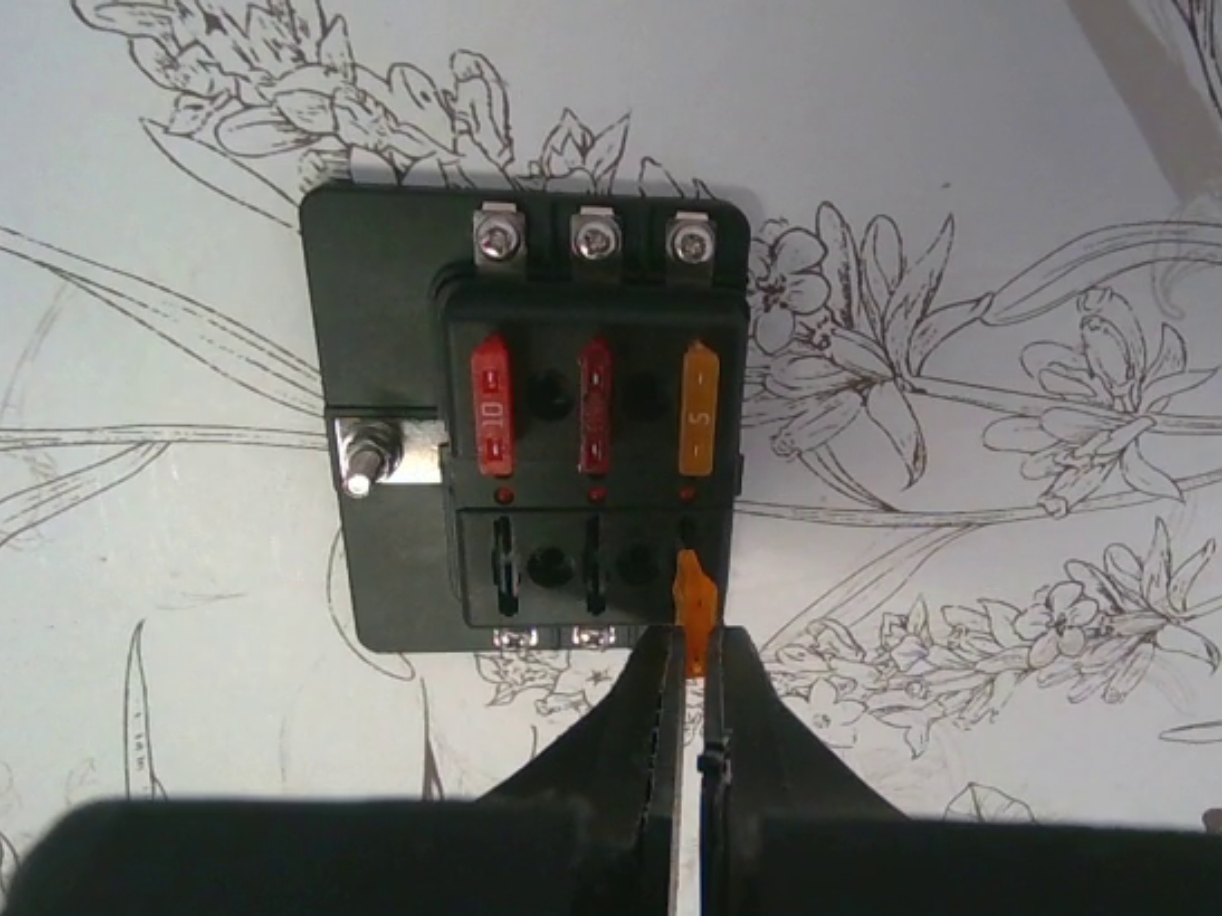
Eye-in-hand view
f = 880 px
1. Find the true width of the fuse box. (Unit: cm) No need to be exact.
7
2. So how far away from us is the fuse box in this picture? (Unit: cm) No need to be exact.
13
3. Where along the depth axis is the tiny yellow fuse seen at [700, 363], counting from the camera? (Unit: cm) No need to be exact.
13
